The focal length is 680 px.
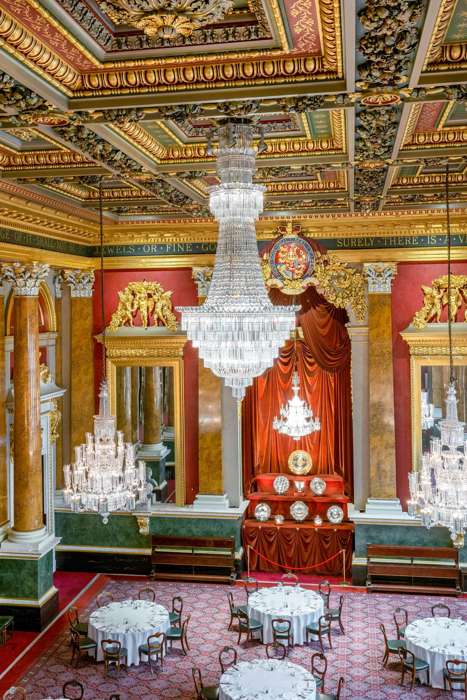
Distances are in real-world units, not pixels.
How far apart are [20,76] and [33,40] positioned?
288 millimetres

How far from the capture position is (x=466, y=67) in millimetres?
4620

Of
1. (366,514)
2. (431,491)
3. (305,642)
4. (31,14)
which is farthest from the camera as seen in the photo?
(366,514)

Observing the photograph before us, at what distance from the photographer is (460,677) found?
29.0 ft

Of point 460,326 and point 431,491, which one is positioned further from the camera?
point 460,326

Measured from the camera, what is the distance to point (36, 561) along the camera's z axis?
1090 centimetres

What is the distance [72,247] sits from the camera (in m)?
12.4

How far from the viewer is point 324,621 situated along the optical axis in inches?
419

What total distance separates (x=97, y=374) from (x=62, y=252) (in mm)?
2776

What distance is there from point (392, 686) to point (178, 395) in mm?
6105

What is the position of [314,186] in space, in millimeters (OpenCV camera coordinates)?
(1178, -2378, 9716)

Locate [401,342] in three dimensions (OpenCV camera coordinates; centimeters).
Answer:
(303, -15, 1233)

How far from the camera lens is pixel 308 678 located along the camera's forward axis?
8343 millimetres

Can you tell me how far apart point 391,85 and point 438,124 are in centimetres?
221

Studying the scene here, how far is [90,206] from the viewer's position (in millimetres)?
10619

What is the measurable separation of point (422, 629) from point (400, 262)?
601 cm

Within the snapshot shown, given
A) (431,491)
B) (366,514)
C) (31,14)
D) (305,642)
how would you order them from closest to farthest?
(31,14)
(431,491)
(305,642)
(366,514)

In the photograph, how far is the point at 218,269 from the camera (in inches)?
227

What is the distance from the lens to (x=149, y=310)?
43.2 feet

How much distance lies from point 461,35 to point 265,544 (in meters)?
10.6

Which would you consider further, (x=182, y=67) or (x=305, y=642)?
(x=305, y=642)

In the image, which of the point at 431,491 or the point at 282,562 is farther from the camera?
the point at 282,562

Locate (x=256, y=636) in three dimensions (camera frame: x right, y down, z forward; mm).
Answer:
(345, 4392, 10744)
